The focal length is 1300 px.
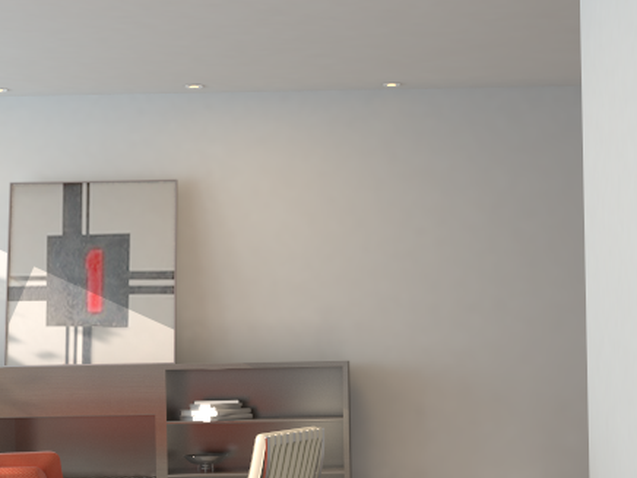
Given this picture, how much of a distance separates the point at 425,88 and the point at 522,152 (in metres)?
0.85

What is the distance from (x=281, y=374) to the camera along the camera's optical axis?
931 centimetres

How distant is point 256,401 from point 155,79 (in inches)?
93.3

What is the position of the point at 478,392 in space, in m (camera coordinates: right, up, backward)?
(1.17, -1.12, -9.39)

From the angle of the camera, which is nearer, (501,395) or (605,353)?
(605,353)

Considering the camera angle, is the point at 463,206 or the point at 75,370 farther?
the point at 463,206

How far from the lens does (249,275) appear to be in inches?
376

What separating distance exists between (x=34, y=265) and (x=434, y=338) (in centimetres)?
293

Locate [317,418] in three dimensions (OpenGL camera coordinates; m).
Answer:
(-0.01, -1.22, -8.77)

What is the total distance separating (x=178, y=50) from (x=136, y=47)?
269 mm

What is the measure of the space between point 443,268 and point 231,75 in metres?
2.05

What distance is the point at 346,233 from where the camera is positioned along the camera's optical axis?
9.54 meters

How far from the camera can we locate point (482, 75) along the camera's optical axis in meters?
9.18

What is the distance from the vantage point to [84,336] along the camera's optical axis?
9.22 metres

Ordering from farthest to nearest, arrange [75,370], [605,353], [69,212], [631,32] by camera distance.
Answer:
[69,212] > [75,370] > [605,353] > [631,32]

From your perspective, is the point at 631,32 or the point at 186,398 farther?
the point at 186,398

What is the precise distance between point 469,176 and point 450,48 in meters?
1.38

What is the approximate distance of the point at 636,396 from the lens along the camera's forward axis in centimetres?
481

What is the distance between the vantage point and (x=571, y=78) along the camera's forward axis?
9.30m

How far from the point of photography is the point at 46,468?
470 cm

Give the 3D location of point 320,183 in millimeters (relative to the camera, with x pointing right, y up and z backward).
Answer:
(19, 402, -9586)

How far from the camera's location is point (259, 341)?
950 cm

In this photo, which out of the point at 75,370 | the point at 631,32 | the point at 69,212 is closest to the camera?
the point at 631,32
